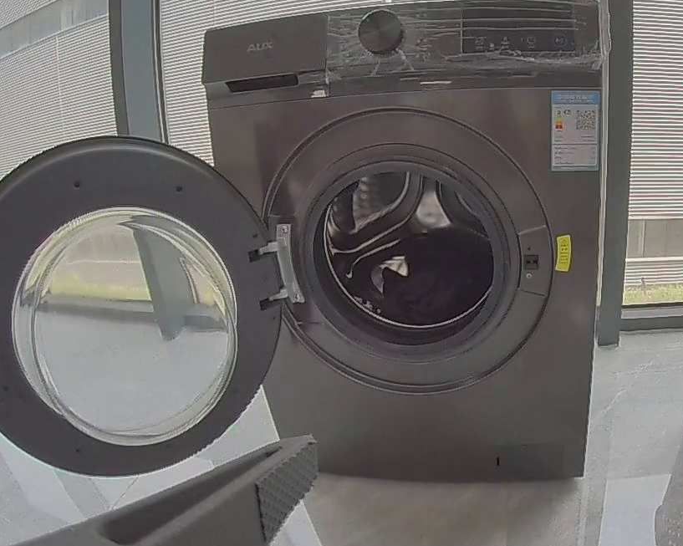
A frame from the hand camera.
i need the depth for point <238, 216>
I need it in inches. Maybe 25.1 in.
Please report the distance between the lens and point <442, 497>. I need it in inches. Point <442, 497> sits about 30.8 in away.
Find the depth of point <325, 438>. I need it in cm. It's about 84.6 cm away.
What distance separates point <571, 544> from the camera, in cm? Maybe 60.3 cm.
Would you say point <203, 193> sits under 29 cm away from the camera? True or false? False
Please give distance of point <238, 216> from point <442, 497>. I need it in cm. Looks like 61.4 cm.
